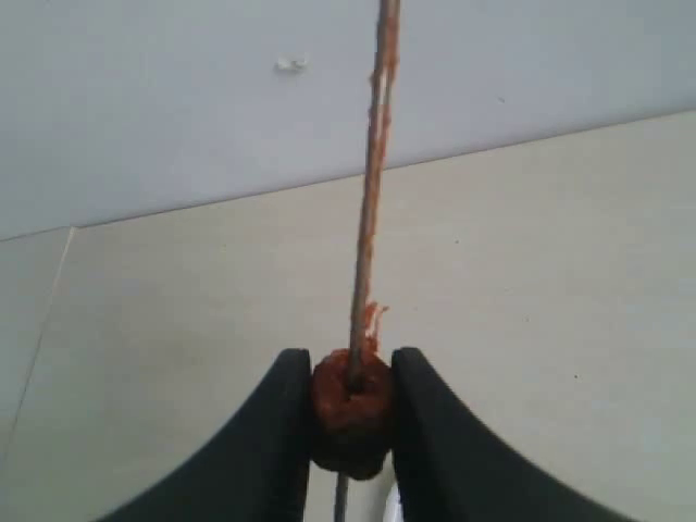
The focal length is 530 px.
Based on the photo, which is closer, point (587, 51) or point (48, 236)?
point (587, 51)

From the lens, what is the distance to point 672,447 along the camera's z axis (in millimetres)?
239

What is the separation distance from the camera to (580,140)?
31.2 centimetres

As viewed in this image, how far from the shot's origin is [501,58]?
0.267 m

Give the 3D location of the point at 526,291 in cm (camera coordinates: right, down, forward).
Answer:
(10.2, 2.9, 30.3)

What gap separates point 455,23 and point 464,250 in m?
0.140

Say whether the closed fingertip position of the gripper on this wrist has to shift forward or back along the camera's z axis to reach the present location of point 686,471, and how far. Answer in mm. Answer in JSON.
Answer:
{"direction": "forward", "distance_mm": 113}

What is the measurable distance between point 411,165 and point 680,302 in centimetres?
19.0

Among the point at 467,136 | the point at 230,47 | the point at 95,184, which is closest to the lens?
the point at 230,47

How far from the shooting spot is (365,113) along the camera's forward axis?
33.6cm

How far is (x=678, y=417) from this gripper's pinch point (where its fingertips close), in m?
0.195

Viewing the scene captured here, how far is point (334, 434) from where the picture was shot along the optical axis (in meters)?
0.104

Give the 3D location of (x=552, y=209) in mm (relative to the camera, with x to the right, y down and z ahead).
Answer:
(119, -17, 309)

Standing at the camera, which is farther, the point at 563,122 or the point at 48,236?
the point at 48,236

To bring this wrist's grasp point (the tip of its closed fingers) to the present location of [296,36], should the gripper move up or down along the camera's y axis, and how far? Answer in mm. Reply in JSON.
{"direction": "up", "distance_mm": 137}

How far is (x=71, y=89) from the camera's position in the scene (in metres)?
0.366

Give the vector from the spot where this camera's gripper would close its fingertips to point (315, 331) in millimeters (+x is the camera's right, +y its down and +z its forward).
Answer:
(-24, 33, 271)

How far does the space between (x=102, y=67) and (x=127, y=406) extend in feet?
1.033

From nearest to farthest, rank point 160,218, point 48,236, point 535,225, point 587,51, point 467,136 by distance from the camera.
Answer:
1. point 587,51
2. point 535,225
3. point 467,136
4. point 160,218
5. point 48,236

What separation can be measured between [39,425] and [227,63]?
0.493 meters

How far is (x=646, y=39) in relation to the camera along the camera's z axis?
24.1cm

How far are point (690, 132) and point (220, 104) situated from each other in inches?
10.69

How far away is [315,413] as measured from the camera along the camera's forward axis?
106mm

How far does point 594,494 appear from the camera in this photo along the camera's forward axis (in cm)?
25.1

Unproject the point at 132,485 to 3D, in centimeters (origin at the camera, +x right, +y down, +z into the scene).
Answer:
(-18.2, 20.9, 46.0)

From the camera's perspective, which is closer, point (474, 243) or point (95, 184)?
point (474, 243)

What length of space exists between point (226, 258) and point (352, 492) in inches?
9.29
